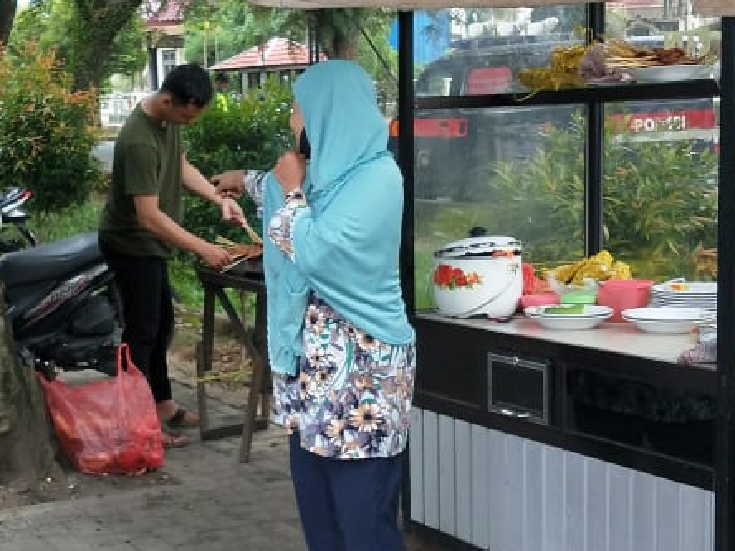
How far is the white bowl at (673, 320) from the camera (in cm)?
422.7
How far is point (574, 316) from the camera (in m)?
4.387
